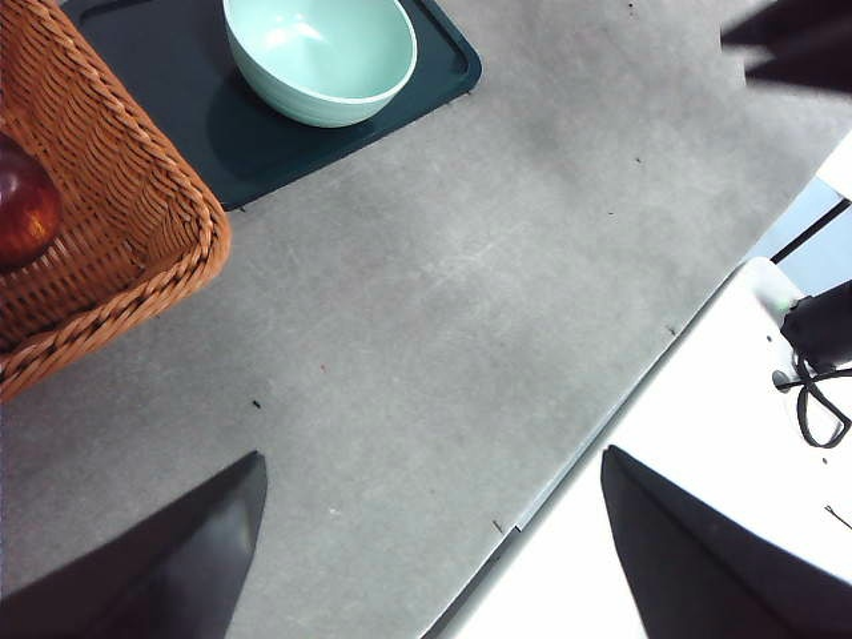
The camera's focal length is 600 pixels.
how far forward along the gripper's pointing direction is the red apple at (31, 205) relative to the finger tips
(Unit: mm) 166 millimeters
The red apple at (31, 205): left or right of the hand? left
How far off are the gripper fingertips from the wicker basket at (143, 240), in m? 0.265 meters
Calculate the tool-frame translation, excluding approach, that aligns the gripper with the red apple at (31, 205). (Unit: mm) left by 181 millimeters, up by 24 millimeters
